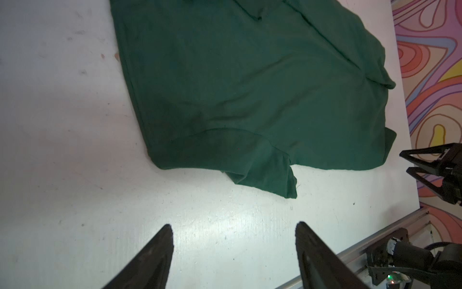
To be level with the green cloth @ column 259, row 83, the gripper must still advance 20.0 centimetres.
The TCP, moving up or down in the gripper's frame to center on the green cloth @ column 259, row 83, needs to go 5.1 centimetres up.
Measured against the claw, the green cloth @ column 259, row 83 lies right.
